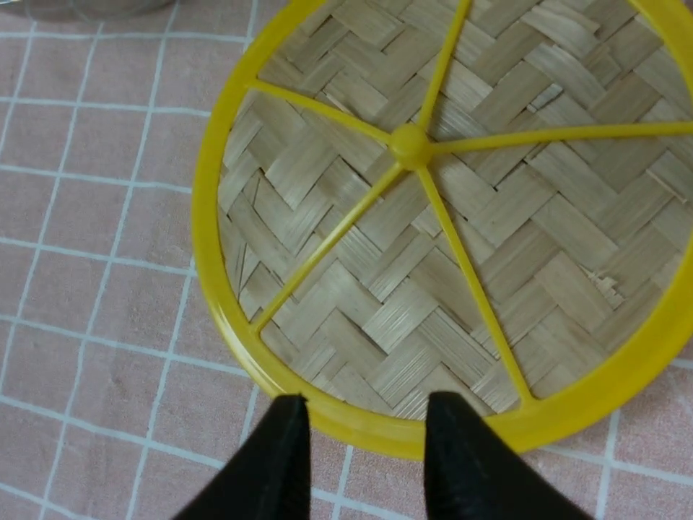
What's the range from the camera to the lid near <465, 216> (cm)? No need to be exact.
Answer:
24 centimeters
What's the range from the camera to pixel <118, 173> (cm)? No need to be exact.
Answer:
35 centimeters
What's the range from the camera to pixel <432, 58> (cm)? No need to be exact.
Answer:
26 centimeters
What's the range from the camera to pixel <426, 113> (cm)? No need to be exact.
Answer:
25 centimeters
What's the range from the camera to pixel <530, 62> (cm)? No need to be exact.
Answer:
25 centimeters
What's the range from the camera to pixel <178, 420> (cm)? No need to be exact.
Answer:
30 centimeters
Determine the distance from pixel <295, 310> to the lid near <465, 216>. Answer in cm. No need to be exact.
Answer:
8 centimeters
